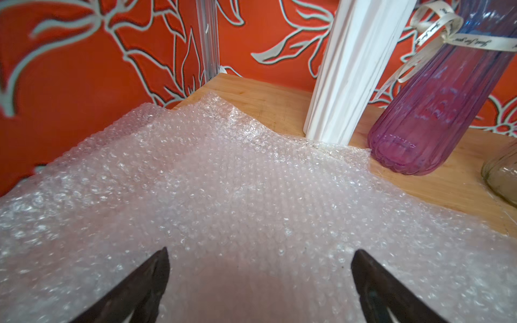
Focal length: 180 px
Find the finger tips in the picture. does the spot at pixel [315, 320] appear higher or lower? In the picture, the spot at pixel [315, 320] appears lower than the finger tips.
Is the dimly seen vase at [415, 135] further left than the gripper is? no
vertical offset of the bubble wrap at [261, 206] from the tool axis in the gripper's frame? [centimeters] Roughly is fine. Shift 5 cm down.
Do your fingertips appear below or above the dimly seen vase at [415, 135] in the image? In the image, the fingertips are below the dimly seen vase at [415, 135].
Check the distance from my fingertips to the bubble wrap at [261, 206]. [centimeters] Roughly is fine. approx 10 cm
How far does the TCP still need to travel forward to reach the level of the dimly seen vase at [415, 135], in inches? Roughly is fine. Roughly 6 in ahead of the tips.
